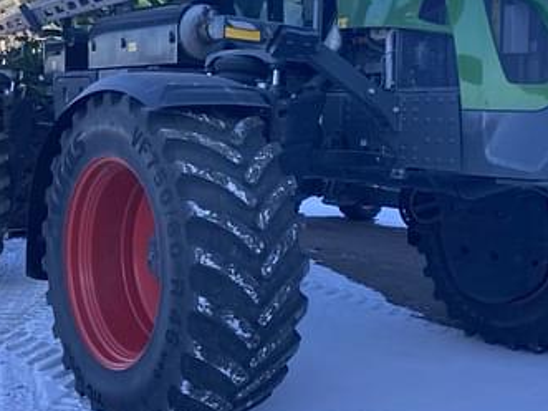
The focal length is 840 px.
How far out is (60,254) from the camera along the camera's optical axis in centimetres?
412

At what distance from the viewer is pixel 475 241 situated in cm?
503

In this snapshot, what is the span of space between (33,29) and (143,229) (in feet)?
8.40

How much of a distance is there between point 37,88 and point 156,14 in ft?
7.37

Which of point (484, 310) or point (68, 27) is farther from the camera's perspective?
point (68, 27)

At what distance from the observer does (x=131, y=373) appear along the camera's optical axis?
360 centimetres

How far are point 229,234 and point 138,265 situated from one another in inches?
49.1

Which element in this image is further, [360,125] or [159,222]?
[360,125]

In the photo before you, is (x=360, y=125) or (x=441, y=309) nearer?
(x=360, y=125)

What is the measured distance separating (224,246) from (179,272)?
20 centimetres

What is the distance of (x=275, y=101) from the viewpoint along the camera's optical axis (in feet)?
13.0

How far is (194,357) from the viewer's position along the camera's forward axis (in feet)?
10.7

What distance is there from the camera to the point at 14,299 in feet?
19.3

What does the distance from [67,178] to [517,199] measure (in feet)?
8.03

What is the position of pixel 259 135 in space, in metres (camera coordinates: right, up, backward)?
(-0.06, 0.30, -3.57)

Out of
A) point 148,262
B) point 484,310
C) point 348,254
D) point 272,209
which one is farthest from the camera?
point 348,254

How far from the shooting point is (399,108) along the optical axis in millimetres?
4210

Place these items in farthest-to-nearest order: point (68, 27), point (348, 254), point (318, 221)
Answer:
point (318, 221), point (348, 254), point (68, 27)

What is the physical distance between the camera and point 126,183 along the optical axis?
4.22 m

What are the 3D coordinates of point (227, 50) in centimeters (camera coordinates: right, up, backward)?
(-24, 79, -424)

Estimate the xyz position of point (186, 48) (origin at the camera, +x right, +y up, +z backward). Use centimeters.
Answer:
(-48, 86, -460)

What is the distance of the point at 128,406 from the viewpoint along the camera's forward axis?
3561 millimetres

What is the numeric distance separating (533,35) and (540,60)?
12cm
